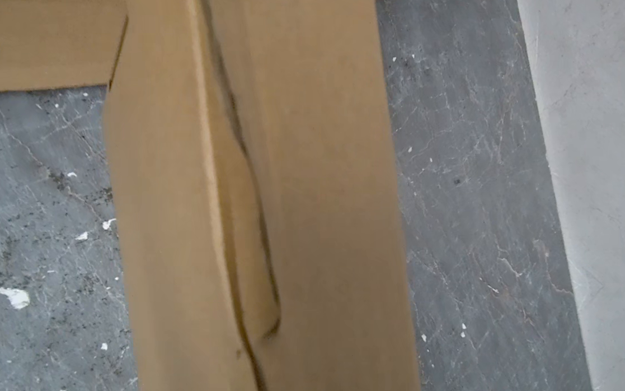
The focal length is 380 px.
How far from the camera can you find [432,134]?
0.349m

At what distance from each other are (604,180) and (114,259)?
19.98 inches

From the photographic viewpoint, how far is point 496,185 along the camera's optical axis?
15.33 inches

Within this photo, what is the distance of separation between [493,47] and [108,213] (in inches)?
15.62

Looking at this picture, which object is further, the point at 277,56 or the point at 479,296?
the point at 479,296

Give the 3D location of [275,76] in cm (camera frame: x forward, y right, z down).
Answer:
(7.8, -0.7, -2.1)

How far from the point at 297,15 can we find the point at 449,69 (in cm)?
32.7

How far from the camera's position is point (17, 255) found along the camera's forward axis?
18.7 cm

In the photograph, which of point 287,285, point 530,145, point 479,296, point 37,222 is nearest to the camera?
point 287,285

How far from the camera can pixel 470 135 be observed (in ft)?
1.238

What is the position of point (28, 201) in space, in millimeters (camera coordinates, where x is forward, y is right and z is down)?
(194, -139, 4)

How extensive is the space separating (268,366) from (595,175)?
0.511 meters

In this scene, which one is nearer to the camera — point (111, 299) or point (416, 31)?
point (111, 299)

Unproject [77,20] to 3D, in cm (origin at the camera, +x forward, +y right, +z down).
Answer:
(21.7, -12.3, -8.4)

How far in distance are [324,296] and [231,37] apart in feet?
0.164

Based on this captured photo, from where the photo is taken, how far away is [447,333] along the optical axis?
326 millimetres

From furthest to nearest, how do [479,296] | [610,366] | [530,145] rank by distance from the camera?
[610,366] → [530,145] → [479,296]

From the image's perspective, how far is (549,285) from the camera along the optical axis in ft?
1.377

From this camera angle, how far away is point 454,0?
1.277 feet

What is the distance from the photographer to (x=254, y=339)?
68mm

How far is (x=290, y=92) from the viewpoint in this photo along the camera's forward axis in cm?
7.9

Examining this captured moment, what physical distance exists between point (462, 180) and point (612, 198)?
0.219 metres

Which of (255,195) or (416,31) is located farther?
(416,31)
